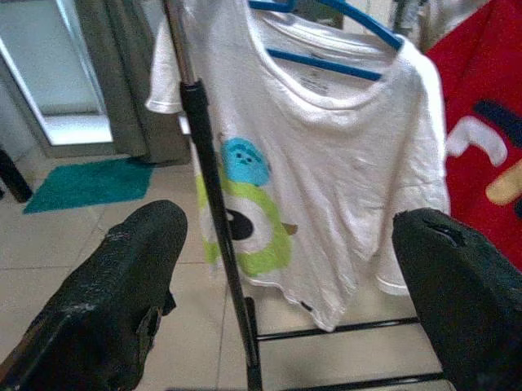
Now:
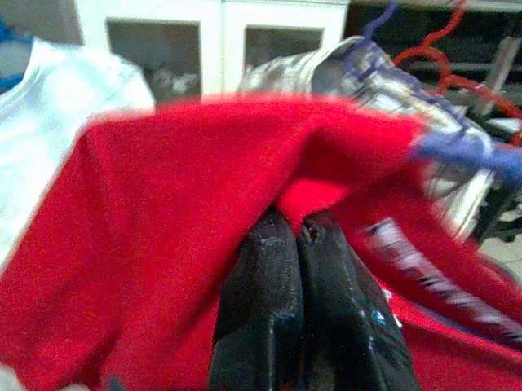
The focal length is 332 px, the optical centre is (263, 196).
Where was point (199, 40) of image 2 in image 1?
out of view
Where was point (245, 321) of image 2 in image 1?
on the gripper
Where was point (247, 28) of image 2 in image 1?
out of view
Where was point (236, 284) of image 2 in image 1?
on the gripper
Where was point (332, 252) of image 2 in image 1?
on the gripper
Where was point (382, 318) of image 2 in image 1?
on the gripper
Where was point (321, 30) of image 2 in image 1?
out of view
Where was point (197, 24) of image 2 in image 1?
out of view
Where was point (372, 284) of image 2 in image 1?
on the gripper
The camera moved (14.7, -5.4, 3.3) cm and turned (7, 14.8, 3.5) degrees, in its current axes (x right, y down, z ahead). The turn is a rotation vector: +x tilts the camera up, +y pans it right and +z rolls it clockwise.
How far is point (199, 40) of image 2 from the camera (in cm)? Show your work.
Same point in image 1: out of view, so can't triangulate
Estimated depth ≈ 84.3 cm
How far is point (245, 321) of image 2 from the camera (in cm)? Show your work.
Same point in image 1: it moves with the camera, so can't triangulate
Estimated depth ≈ 5.8 cm
